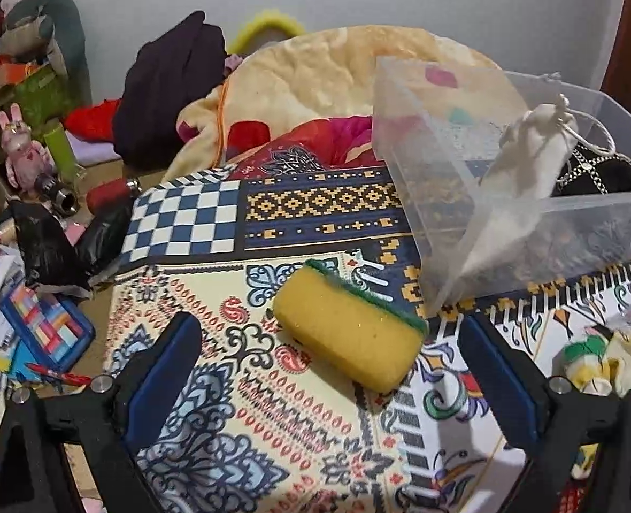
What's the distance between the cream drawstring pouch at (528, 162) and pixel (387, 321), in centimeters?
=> 10.5 centimeters.
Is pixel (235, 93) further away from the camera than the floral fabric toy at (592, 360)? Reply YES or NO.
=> YES.
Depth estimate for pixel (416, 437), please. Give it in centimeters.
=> 12.3 centimeters.
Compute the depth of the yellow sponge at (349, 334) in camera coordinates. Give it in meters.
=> 0.120 meters.
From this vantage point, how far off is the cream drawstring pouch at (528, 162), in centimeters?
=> 13.3 centimeters.
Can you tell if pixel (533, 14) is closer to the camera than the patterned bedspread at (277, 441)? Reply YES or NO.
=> NO.
